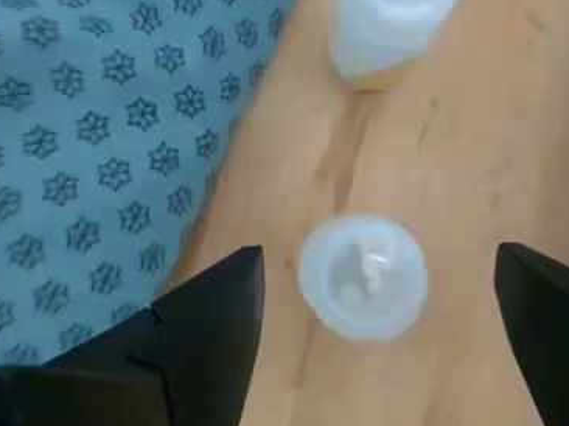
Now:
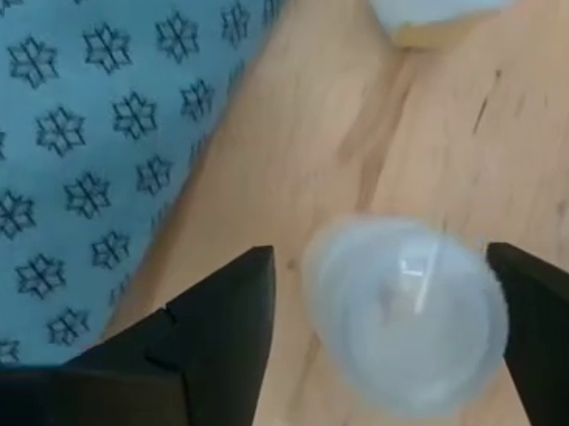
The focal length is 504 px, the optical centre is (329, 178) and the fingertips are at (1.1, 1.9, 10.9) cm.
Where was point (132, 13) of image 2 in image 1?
[156, 88]
